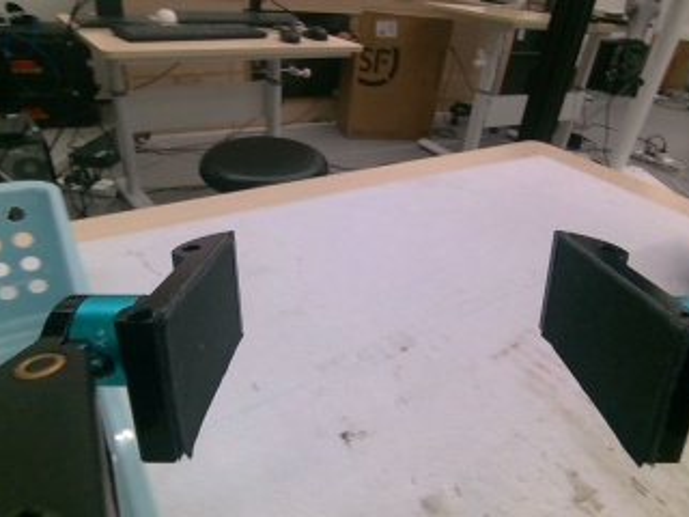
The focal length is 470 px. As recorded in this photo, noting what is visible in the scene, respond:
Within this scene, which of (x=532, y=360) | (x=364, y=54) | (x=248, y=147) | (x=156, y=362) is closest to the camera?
(x=156, y=362)

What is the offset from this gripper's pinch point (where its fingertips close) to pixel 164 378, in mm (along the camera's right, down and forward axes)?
(-39, 11, -40)

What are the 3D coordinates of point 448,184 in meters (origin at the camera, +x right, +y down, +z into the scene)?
(0.118, -0.084, 0.525)

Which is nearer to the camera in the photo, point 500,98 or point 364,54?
point 500,98

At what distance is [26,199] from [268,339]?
6.03 inches

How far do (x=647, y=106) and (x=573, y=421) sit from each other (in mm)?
2177

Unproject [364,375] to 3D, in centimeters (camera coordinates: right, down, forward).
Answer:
(1.2, 6.9, 27.3)

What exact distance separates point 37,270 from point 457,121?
3.029m

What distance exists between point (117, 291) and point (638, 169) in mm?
2896

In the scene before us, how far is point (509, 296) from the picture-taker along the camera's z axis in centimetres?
35.1

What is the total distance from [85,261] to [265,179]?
29.28 inches

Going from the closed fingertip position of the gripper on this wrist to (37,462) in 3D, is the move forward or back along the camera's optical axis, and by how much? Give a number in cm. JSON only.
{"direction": "back", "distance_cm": 6.4}

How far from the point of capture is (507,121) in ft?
7.387

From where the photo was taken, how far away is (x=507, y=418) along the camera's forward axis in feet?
0.835

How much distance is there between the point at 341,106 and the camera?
8.710 feet

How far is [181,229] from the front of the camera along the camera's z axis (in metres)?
0.392

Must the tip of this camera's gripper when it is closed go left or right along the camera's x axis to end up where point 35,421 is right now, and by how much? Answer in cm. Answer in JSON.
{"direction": "left", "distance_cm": 4.8}

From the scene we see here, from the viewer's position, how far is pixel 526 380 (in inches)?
11.03

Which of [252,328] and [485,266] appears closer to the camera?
[252,328]

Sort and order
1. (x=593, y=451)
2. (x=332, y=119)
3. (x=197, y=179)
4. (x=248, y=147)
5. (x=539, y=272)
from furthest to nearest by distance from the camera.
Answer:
(x=332, y=119), (x=197, y=179), (x=248, y=147), (x=539, y=272), (x=593, y=451)

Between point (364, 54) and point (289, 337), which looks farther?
point (364, 54)

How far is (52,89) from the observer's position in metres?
2.250

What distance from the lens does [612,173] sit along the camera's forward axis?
0.613m

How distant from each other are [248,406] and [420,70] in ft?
8.326

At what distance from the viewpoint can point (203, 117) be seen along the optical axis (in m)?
1.807

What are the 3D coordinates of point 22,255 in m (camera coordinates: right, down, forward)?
(-0.181, -0.002, 0.264)

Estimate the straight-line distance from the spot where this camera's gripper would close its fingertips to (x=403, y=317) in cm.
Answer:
21.1
